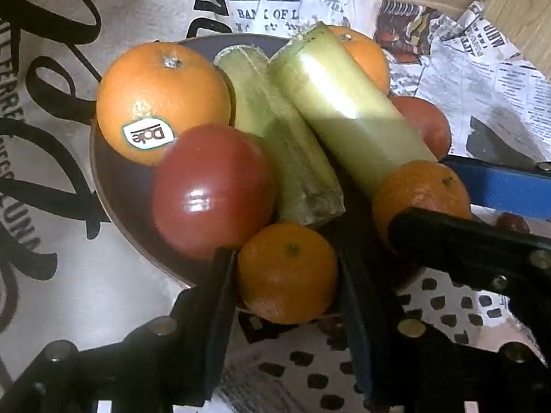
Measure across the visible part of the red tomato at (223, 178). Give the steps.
True size: about 4.6 cm
Edge pixels: (160, 234), (259, 148)
Apparent size = sqrt((259 - 160)^2 + (234 - 148)^2) = 131 px
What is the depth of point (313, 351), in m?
0.14
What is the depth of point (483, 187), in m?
0.13
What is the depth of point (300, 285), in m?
0.10
